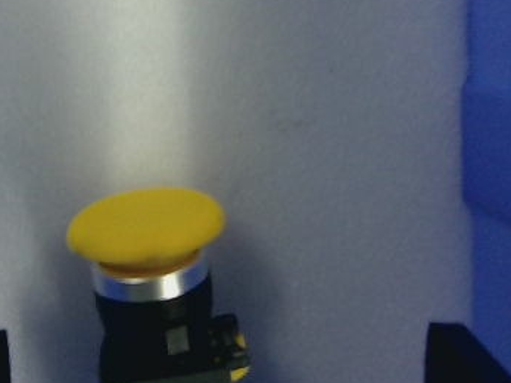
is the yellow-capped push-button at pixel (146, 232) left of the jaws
Yes
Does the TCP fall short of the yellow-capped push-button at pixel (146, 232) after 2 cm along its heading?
No
